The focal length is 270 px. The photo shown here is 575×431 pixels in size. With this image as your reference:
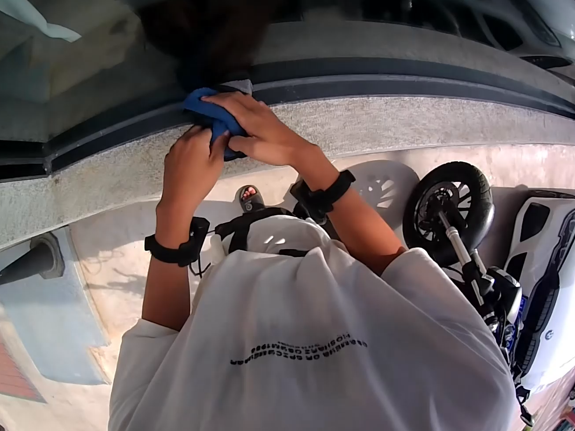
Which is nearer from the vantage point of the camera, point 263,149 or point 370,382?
point 370,382

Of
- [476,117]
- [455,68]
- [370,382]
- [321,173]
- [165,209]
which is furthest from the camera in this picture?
[476,117]

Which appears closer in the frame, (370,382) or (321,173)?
(370,382)

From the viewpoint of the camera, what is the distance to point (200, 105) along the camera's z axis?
36.0 centimetres

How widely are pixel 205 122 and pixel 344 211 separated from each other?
0.775ft

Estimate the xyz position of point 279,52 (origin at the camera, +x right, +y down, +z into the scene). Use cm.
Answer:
(-1.0, -30.4, 43.5)

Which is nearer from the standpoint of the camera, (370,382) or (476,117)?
(370,382)

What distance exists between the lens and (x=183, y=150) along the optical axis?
0.329 m

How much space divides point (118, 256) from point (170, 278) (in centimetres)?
130.1

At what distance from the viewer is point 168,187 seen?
0.339 m

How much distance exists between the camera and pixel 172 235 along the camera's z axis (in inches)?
12.99

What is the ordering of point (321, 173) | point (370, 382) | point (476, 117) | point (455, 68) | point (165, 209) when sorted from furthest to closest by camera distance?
point (476, 117)
point (455, 68)
point (321, 173)
point (165, 209)
point (370, 382)

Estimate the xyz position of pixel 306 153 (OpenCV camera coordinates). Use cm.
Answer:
(2.7, -8.9, 37.7)

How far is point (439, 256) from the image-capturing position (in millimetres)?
1068

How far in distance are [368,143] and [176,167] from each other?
35.1cm

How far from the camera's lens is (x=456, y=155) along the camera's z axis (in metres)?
1.412

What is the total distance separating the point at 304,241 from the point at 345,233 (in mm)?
75

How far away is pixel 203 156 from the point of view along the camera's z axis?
0.338 metres

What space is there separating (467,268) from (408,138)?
0.662 metres

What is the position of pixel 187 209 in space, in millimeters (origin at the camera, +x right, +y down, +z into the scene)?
(-131, -9, 340)

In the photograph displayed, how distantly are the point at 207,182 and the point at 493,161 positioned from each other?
1987mm

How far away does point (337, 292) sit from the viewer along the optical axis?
1.005 feet

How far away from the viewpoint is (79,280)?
127.1cm
